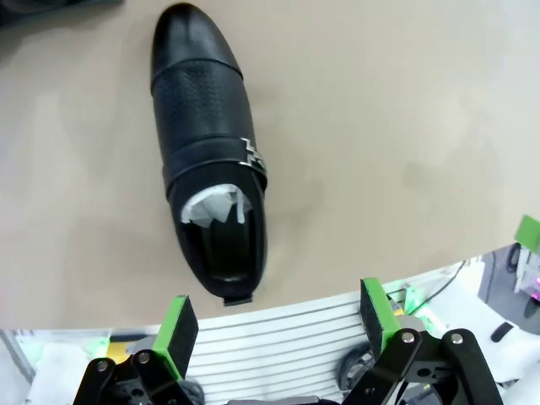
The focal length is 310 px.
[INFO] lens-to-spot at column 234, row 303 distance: 9.7 inches
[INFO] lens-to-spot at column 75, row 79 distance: 9.7 inches
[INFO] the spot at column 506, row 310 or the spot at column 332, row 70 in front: the spot at column 332, row 70
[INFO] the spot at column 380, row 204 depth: 13.9 inches
